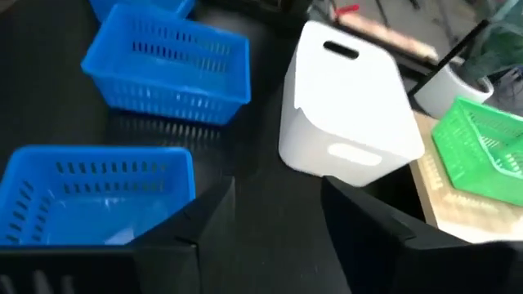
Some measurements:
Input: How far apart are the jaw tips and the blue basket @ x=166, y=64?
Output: I'd put it at 29.2 centimetres.
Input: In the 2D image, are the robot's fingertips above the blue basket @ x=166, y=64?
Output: No.
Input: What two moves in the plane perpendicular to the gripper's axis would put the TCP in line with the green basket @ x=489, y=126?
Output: Shift 28.7 centimetres to the right and 4.3 centimetres down.
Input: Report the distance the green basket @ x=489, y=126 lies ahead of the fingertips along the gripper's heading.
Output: About 23.8 centimetres.
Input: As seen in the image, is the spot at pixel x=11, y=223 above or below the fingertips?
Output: The spot at pixel x=11, y=223 appears below the fingertips in the image.
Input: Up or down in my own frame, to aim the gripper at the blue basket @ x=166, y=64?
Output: In the gripper's own frame, pointing straight at the blue basket @ x=166, y=64 requires the gripper to move up.
